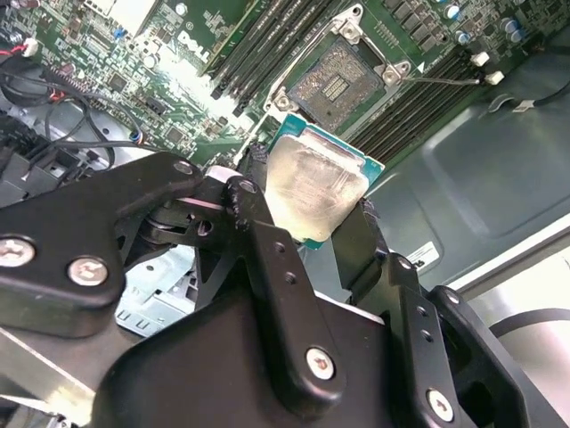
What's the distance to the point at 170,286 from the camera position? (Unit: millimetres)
296
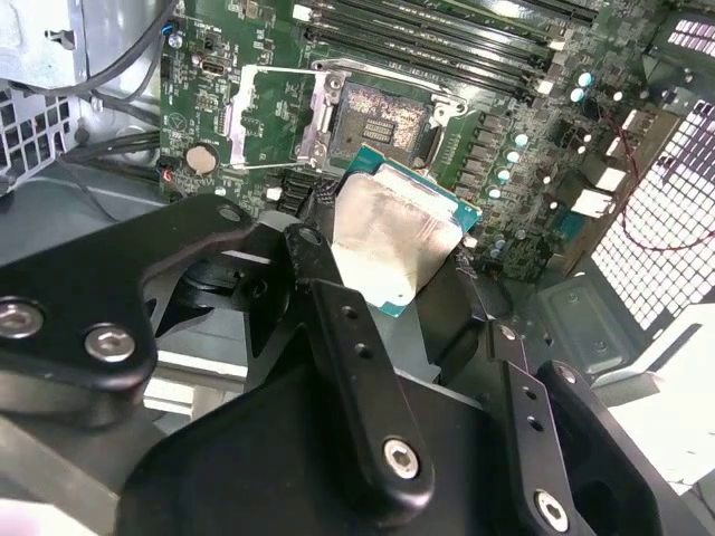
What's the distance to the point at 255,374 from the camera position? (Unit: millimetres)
101
